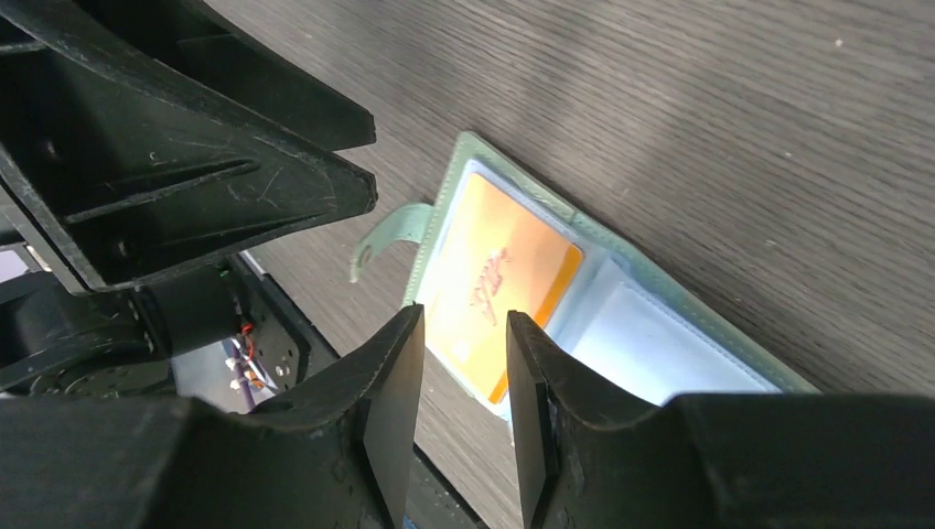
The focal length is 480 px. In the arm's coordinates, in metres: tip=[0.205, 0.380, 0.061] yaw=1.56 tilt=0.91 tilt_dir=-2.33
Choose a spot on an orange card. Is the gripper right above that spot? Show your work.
Orange card: pixel (507, 263)
Spot straight below the gripper: (530, 290)
Gap right in the picture ≈ -0.010 m
Gap up in the picture ≈ 0.008 m
Picture right, in the arm's axes = (cos(yaw), sin(yaw)) = (cos(1.56), sin(1.56)) = (0.011, 1.000)
Picture up, in the arm's axes = (-sin(yaw), cos(yaw)) = (-1.000, 0.011)
Move = gap right × picture right + gap up × picture up = -0.010 × (0.011, 1.000) + 0.008 × (-1.000, 0.011) = (-0.008, -0.010) m
New position = tip + move = (0.205, 0.380) + (-0.008, -0.010) = (0.197, 0.370) m
Length of the move = √((-0.008)² + (-0.010)²) = 0.013 m
Lined up (within 0.02 m)? 0.013 < 0.02, so yes
